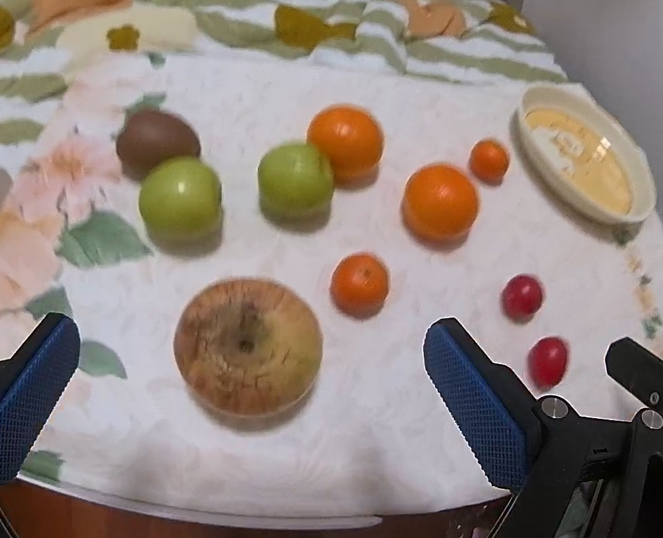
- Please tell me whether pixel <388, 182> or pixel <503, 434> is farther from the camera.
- Pixel <388, 182>.
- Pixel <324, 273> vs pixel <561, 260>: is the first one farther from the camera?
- No.
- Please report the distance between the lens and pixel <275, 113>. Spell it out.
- Three hundred thirty-eight millimetres.
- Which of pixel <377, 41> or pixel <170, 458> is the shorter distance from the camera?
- Pixel <170, 458>.
